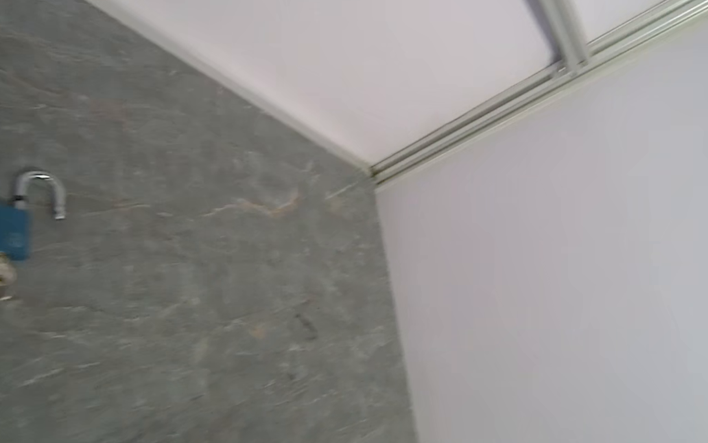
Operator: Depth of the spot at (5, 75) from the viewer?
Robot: 399 millimetres
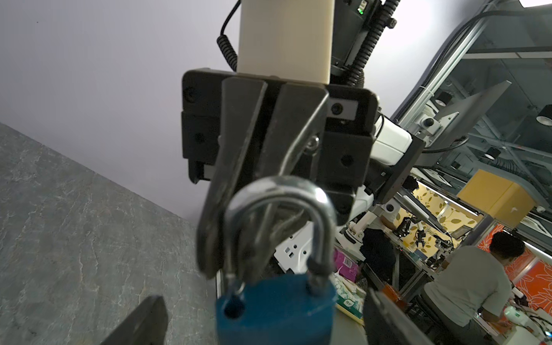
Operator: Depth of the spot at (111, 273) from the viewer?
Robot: 392 millimetres
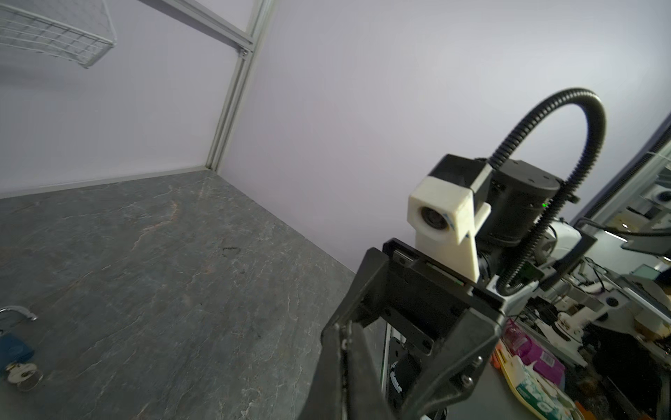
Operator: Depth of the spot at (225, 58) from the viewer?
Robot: 670 millimetres
